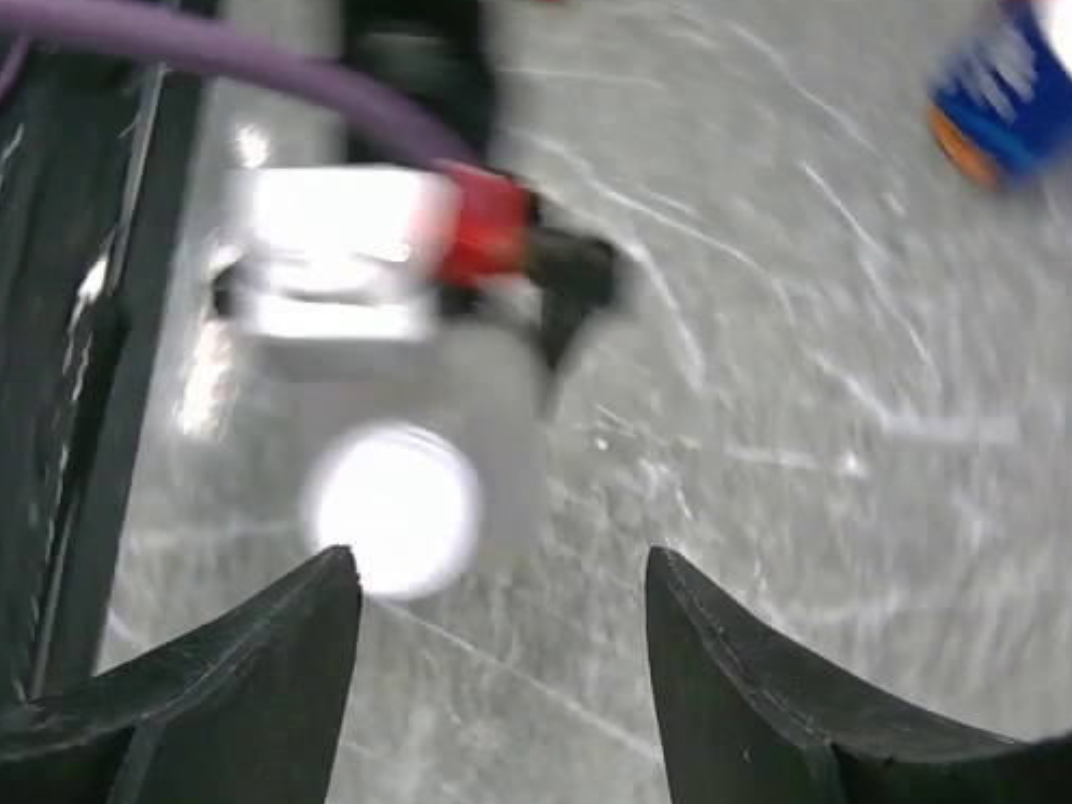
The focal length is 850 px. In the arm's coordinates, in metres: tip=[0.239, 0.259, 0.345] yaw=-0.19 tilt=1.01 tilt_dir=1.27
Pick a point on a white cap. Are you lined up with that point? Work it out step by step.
White cap: at (394, 496)
Going straight down, the gripper lands at: (465, 570)
Gap right in the image ~ -0.018 m
Gap up in the image ~ 0.017 m
Image right, in the arm's axes = (cos(yaw), sin(yaw)) = (cos(-0.19), sin(-0.19)) = (0.982, -0.189)
Image up, in the arm's axes = (-sin(yaw), cos(yaw)) = (0.189, 0.982)
Move = gap right * image right + gap up * image up = -0.018 * (0.982, -0.189) + 0.017 * (0.189, 0.982) = (-0.014, 0.020) m
Target = tip + move = (0.239, 0.259) + (-0.014, 0.020) = (0.225, 0.279) m
Length of the move = sqrt((-0.014)**2 + 0.020**2) = 0.024 m
Lined up (within 0.02 m)? 0.024 >= 0.02, so no
